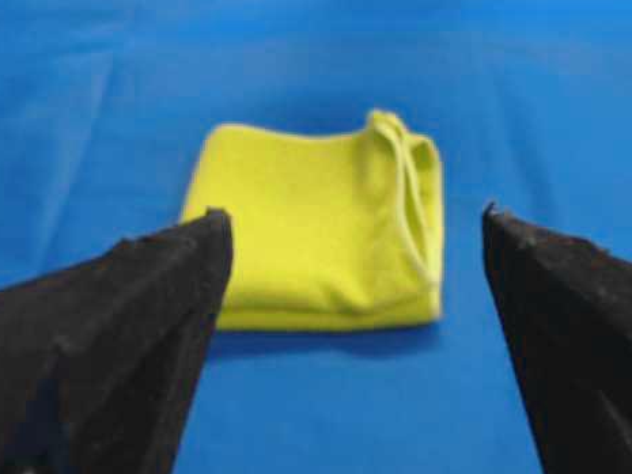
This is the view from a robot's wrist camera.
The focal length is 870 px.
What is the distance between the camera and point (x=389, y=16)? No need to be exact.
Close to 67 centimetres.
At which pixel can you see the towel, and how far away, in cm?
(x=313, y=226), 47 centimetres
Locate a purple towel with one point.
I don't see the purple towel anywhere in the frame.
